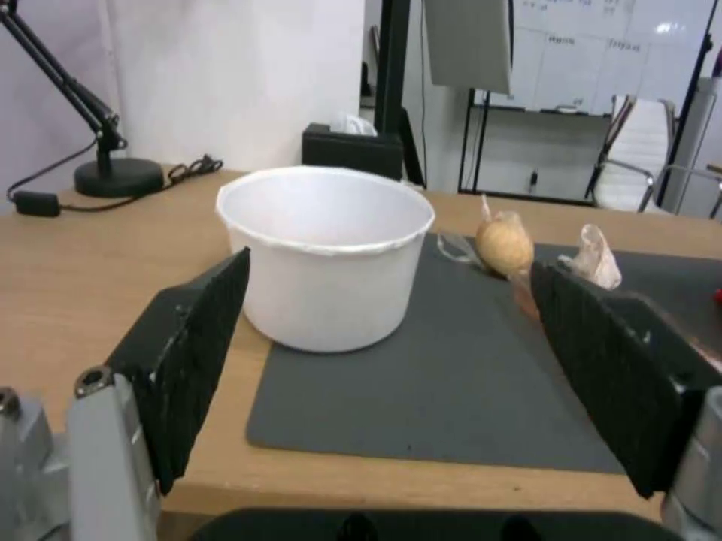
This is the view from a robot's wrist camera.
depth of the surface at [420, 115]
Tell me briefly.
Approximately 293.7 centimeters.
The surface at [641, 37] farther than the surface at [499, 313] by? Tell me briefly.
Roughly 224.5 centimeters farther from the camera.
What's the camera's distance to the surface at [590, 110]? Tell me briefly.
Maybe 280.6 centimeters.
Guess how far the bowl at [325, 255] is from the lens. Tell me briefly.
About 29.4 centimeters.
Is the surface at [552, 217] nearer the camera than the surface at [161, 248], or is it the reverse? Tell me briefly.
the surface at [161, 248]
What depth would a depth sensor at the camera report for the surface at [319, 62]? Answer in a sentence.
Its depth is about 78.3 centimeters.
